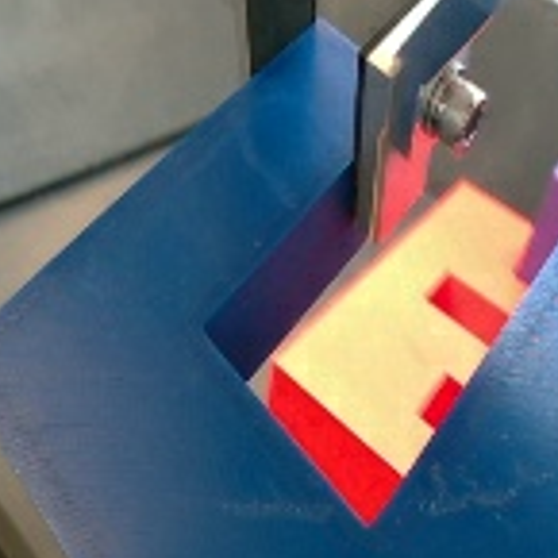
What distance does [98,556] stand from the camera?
102mm

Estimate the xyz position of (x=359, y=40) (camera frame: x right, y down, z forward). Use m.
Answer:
(0.076, -0.167, 0.557)

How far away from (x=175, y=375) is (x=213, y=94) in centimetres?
45.2

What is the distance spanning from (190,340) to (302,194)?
3.6cm

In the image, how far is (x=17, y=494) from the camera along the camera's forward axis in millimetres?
276

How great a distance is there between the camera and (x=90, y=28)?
47.0cm

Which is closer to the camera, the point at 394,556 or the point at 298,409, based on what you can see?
the point at 394,556

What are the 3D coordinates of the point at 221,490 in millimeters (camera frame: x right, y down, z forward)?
(-10, 28, 106)

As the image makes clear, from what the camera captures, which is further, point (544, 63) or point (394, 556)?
point (544, 63)

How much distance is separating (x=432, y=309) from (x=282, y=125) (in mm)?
210

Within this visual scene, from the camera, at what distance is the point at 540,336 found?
0.119 metres

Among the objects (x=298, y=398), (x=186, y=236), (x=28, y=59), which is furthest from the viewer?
(x=28, y=59)

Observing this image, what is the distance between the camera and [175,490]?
0.106m

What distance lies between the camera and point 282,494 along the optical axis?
10.6 cm

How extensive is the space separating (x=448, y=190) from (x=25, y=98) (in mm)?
343

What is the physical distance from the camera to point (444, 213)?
0.406 metres

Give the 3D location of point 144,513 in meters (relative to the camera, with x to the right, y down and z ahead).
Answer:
(-0.023, 0.031, 0.105)

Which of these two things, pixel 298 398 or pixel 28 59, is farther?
pixel 28 59

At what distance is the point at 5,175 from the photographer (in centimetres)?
40.5

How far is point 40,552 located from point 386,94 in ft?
0.725

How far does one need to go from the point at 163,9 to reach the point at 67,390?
456 millimetres

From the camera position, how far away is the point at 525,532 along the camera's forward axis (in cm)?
10.2

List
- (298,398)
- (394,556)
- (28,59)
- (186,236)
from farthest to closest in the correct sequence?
(28,59) → (298,398) → (186,236) → (394,556)
